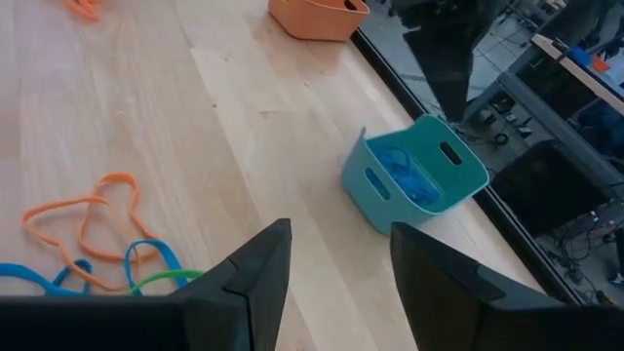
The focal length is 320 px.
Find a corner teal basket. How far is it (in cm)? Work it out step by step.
Position in the image: (447, 164)
Edges: (387, 134), (437, 214)
Span in pixels = sqrt((437 - 387)^2 + (214 - 134)^2) = 94 px
True span: about 10.2 cm
Depth = focal length * true span / span in pixels = 320 * 10.2 / 94 = 34.7 cm
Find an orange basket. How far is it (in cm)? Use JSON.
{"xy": [319, 19], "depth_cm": 45.2}
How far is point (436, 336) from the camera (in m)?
0.07
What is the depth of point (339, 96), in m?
0.42
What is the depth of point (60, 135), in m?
0.22
